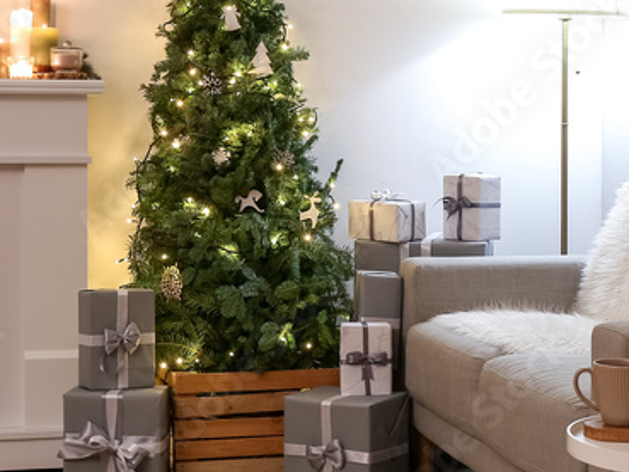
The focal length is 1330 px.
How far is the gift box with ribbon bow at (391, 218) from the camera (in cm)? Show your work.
Edges: (348, 218), (425, 218)
Real span ~ 23.7 cm
Span in pixels = 425 - 348 = 77 px
Distance from the camera = focal length * real span / span in pixels = 1330 * 23.7 / 77 = 409.4 cm
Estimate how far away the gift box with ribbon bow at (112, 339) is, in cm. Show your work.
Edges: (116, 288), (116, 389)
Real span ~ 28.3 cm
Span in pixels = 389 - 288 = 101 px
Distance from the camera = focal length * real span / span in pixels = 1330 * 28.3 / 101 = 372.7 cm
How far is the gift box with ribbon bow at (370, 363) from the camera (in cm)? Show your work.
Edges: (366, 321), (366, 395)
Real span ~ 20.4 cm
Span in pixels = 395 - 321 = 74 px
Distance from the camera = focal length * real span / span in pixels = 1330 * 20.4 / 74 = 366.6 cm
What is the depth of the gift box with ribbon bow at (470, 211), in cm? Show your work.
Edges: (470, 173), (470, 240)
Real span ~ 20.8 cm
Span in pixels = 240 - 173 = 67 px
Distance from the camera = focal length * real span / span in pixels = 1330 * 20.8 / 67 = 412.9 cm
